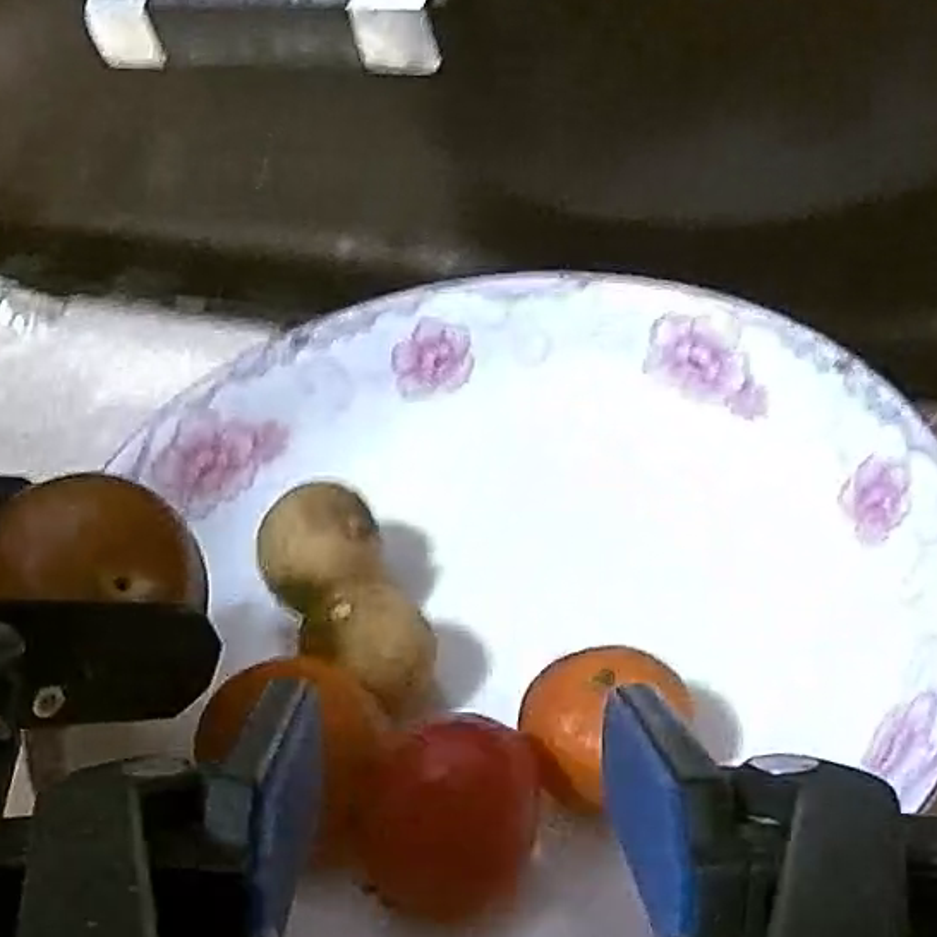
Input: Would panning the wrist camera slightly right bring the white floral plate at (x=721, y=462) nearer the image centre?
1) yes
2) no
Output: 1)
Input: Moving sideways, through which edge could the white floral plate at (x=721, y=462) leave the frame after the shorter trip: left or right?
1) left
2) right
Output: 2)
